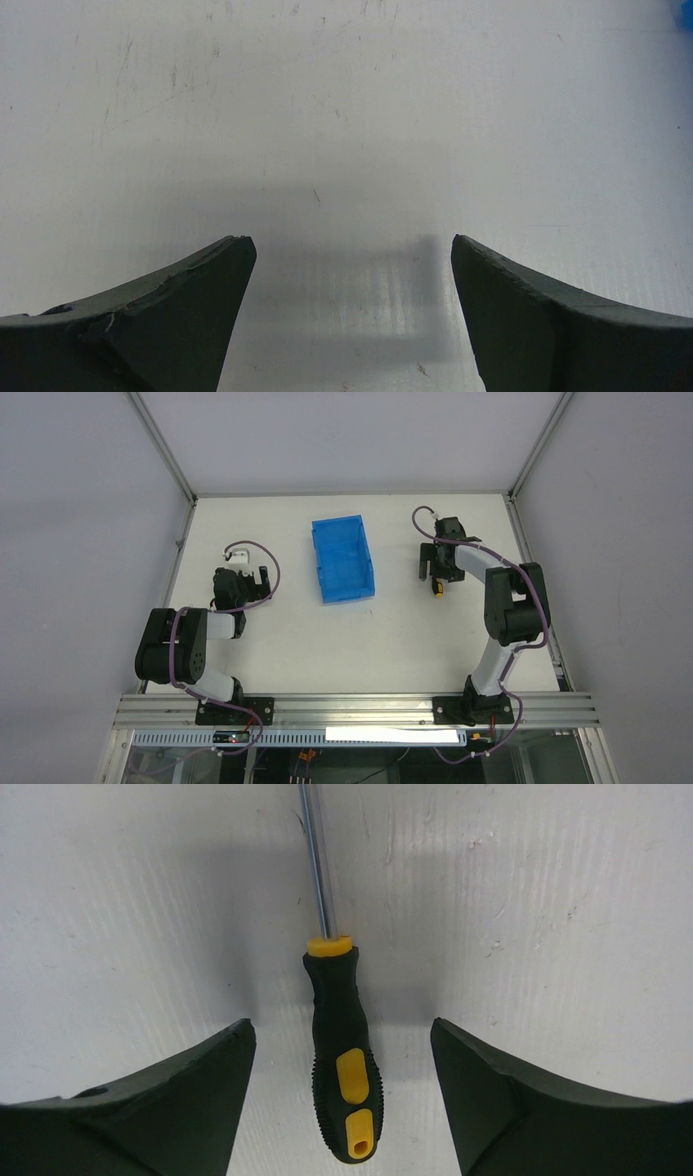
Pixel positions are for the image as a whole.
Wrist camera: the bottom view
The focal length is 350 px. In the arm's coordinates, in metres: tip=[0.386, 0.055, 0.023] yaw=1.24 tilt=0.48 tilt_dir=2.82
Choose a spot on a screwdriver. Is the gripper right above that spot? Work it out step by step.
Screwdriver: pixel (353, 1079)
Going straight down, the gripper lands at: (343, 1025)
Offset right in the picture ≈ 0.004 m
Offset up in the picture ≈ -0.014 m
Picture right, in the arm's axes = (cos(yaw), sin(yaw)) = (cos(1.24), sin(1.24)) = (0.325, 0.946)
Picture up, in the arm's axes = (-sin(yaw), cos(yaw)) = (-0.946, 0.325)
Move = offset right × picture right + offset up × picture up = 0.004 × (0.325, 0.946) + (-0.014) × (-0.946, 0.325) = (0.015, -0.001) m
New position = tip + move = (0.386, 0.055) + (0.015, -0.001) = (0.401, 0.054) m
Distance to move = √(0.015² + (-0.001)²) = 0.015 m
Lined up (within 0.02 m)? 0.015 < 0.02, so yes
